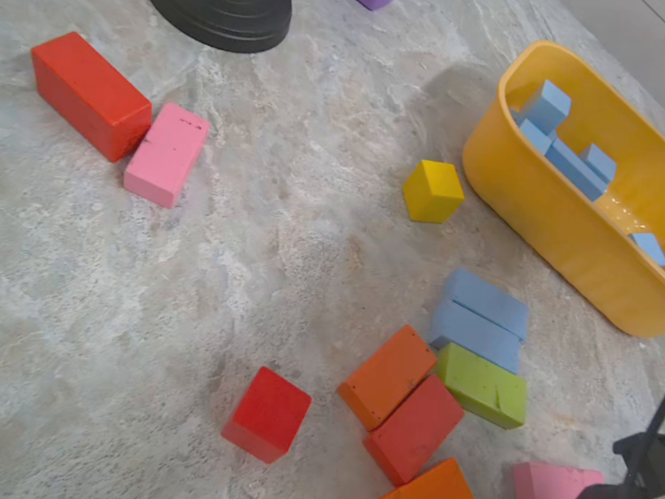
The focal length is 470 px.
<question>From the image, estimate how long the green brick near <489, 391> really is.</question>
<answer>6.3 centimeters.</answer>
<question>Could you tell me the width of the green brick near <489, 391>?</question>
<answer>3.2 centimeters.</answer>
<question>teleop here, will the yellow cube near <433, 194> fit between the pads at 2 centimeters open?</question>
<answer>No.</answer>
<question>Could you estimate how far the green brick near <489, 391> is from the camera?</question>
<answer>28.0 centimeters.</answer>
<question>Taking depth into account, what's the distance between the green brick near <489, 391> and the yellow cube near <433, 194>?</question>
<answer>12.4 centimeters.</answer>
<question>What's the z-distance of the yellow cube near <433, 194> from the camera?</question>
<answer>31.2 centimeters.</answer>
